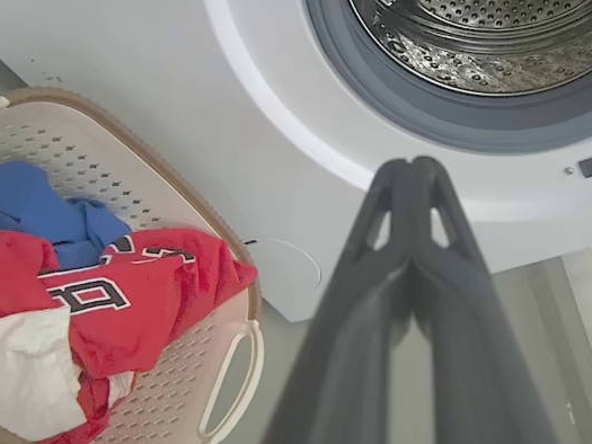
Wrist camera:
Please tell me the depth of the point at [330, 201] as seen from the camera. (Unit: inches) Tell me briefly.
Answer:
From the viewpoint of this photo, the point at [330, 201] is 23.9 inches away.
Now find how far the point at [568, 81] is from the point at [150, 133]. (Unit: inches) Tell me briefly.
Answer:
The straight-line distance between the point at [150, 133] and the point at [568, 81] is 16.7 inches.
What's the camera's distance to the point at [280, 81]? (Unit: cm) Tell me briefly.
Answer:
In this image, the depth of the point at [280, 81] is roughly 53.0 centimeters.
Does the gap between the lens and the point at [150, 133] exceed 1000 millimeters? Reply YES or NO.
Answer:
NO.
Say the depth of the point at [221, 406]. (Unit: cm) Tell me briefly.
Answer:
From the viewpoint of this photo, the point at [221, 406] is 71.3 centimeters away.
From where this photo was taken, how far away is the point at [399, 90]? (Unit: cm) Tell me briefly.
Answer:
Relative to the camera, the point at [399, 90] sits at a depth of 51.4 centimeters.
